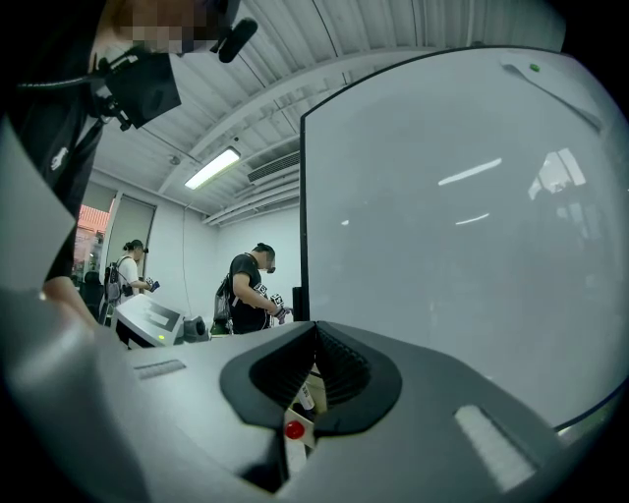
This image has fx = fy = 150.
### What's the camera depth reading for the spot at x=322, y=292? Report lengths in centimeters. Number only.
27.8

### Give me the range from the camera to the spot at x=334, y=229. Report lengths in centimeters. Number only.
27.9

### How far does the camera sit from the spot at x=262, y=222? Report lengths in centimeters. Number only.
283.7

